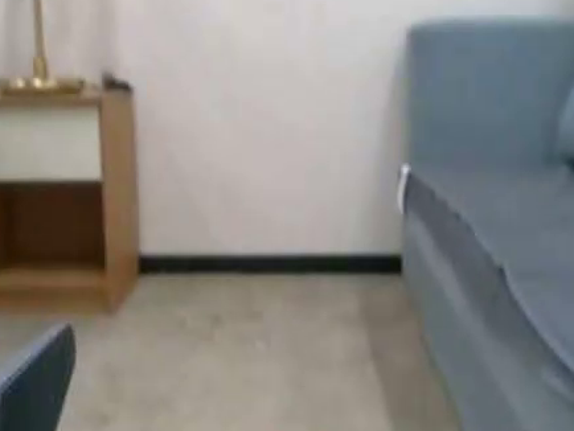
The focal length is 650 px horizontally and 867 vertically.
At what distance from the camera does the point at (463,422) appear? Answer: 109.0 centimetres
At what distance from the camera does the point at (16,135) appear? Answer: 165.5 centimetres
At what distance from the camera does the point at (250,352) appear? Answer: 150.3 centimetres
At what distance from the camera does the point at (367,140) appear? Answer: 198.9 centimetres
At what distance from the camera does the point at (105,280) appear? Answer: 173.2 centimetres
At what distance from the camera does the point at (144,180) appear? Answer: 201.2 centimetres
